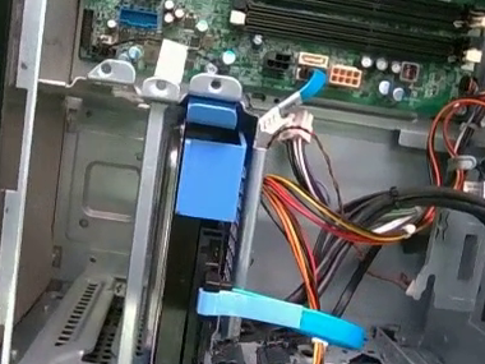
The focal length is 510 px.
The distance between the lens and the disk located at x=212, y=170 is 17 centimetres.
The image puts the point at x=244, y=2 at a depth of 29 centimetres.
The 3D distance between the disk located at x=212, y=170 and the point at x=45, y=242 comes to 16 centimetres.
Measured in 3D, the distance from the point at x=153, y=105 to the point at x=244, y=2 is 14 centimetres.
